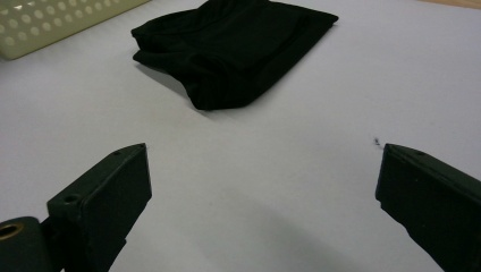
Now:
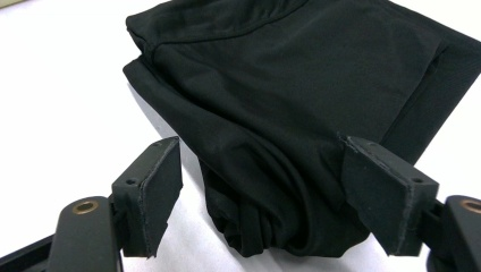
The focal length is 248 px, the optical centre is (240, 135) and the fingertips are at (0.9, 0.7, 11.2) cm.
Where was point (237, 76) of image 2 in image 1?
[196, 44]
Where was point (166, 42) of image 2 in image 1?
[157, 35]
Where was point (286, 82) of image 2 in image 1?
[223, 45]
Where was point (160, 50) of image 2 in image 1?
[155, 38]
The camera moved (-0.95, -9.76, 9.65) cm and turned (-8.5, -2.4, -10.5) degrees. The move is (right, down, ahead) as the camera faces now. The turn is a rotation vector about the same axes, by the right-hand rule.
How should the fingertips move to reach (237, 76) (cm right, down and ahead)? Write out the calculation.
Same point in image 1: (196, 44)
Lens distortion: small
Corrected for the turn = (196, 44) rotated by (8.5, 2.4, 10.5) degrees = (226, -6)
Disparity in y = -6 - 76 = -82 px
Pixels from centre = -6 - 135 = -141 px
Depth = (focal length × move down - pixels from centre × move ahead) / disparity = (248 × (-9.76) - (-141) × 9.65) / (-82) = (-2420.48 - (-1360.65)) / (-82) = -1059.83 / (-82) = 12.9 cm
Right of the camera = (x - centre x) × depth / focal length = (237 - 240) × 12.9 / 248 = -0.2 cm
Down from the camera = (y - centre y) × depth / focal length = (76 - 135) × 12.9 / 248 = -3.1 cm
From the fingertips = (right, down, depth) - fingertips = (-0.2, -3.1, 12.9) - (0.9, 0.7, 11.2) = (-1.1, -3.8, 1.7) cm
If I closed now, would that point be between the fingertips? no
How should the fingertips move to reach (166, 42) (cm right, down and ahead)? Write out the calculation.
Same point in image 1: (157, 35)
Lens distortion: small
Corrected for the turn = (157, 35) rotated by (8.5, 2.4, 10.5) degrees = (187, -23)
Disparity in y = -23 - 42 = -65 px
Pixels from centre = -23 - 135 = -158 px
Depth = (focal length × move down - pixels from centre × move ahead) / disparity = (248 × (-9.76) - (-158) × 9.65) / (-65) = (-2420.48 - (-1524.7)) / (-65) = -895.78 / (-65) = 13.8 cm
Right of the camera = (x - centre x) × depth / focal length = (166 - 240) × 13.8 / 248 = -4.1 cm
Down from the camera = (y - centre y) × depth / focal length = (42 - 135) × 13.8 / 248 = -5.2 cm
From the fingertips = (right, down, depth) - fingertips = (-4.1, -5.2, 13.8) - (0.9, 0.7, 11.2) = (-5.0, -5.9, 2.6) cm
If I closed now, would that point be between the fingertips? no
